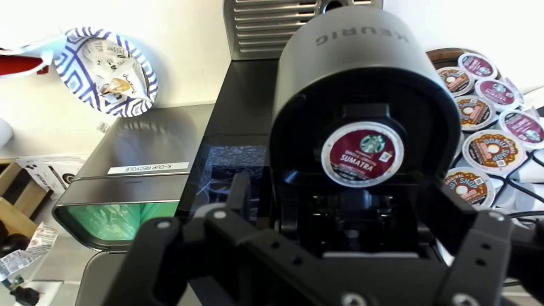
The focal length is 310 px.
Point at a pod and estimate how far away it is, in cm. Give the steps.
Position in the image: (363, 154)
Endpoints: (320, 154), (403, 154)
Size in pixels = 403 - 320 = 83 px
True size ~ 5.1 cm
Depth = focal length * true size / size in pixels = 310 * 5.1 / 83 = 19.0 cm
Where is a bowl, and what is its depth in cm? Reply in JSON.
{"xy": [70, 72], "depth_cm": 48.5}
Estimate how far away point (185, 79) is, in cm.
51.2
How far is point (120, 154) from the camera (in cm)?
47.5
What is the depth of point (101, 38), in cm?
44.6
